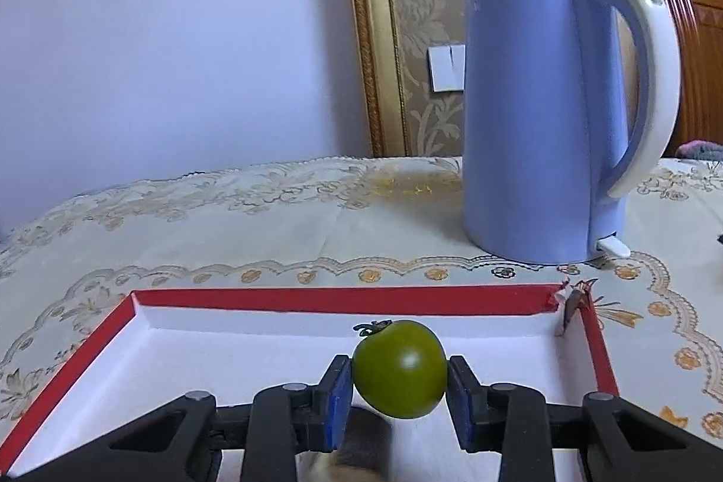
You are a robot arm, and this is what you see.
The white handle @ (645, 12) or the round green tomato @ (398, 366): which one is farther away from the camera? the white handle
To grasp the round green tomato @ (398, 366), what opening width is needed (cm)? about 3.0 cm
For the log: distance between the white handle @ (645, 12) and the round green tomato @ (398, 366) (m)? about 0.245 m
